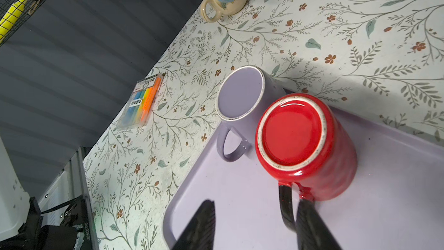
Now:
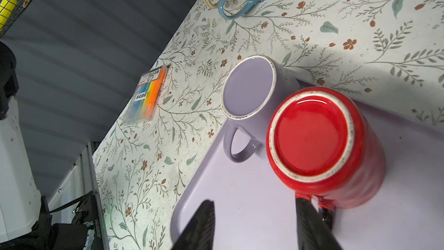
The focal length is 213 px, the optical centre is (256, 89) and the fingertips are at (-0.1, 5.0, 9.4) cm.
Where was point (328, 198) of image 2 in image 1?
[306, 186]
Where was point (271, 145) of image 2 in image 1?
[259, 142]
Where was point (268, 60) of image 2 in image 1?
[259, 70]
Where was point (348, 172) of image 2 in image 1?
[321, 161]
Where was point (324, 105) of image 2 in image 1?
[303, 107]
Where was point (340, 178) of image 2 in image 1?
[315, 167]
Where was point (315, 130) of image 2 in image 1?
[296, 127]
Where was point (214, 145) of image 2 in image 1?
[207, 146]
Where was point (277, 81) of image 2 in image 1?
[265, 88]
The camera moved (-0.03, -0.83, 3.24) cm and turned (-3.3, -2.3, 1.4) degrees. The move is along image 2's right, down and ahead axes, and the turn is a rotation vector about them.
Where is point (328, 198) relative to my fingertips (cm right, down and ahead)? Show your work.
Same point in image 1: (306, 186)
Lens distortion: small
Without the rotation = (306, 186) rotated by (3.3, 2.3, -1.4) degrees = (316, 171)
Shift in y = 171 - 198 = -27 px
Pixels from centre = 171 - 89 = 82 px
Depth = (focal length * move down - pixels from centre * move ahead) / shift = (213 * (-0.83) - 82 * 3.24) / (-27) = (-176.79 - 265.68) / (-27) = -442.47 / (-27) = 16.4 cm
Right of the camera: about 5.6 cm
Down from the camera: about 7.9 cm
From the fingertips = (right, down, depth) - fingertips = (5.6, 7.9, 16.4) - (-0.1, 5.0, 9.4) = (5.7, 2.9, 7.0) cm
Would the fingertips close on that exact spot? no
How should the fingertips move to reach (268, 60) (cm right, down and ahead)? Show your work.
Same point in image 1: (259, 70)
Lens distortion: small
Without the rotation = (259, 70) rotated by (3.3, 2.3, -1.4) degrees = (267, 57)
Shift in y = 57 - 60 = -3 px, too small to triangulate
Estimated depth: about 22.5 cm
Right of the camera: about 1.3 cm
Down from the camera: about -2.9 cm
From the fingertips = (right, down, depth) - fingertips = (1.3, -2.9, 22.5) - (-0.1, 5.0, 9.4) = (1.4, -7.9, 13.1) cm
Would the fingertips close on that exact spot? no
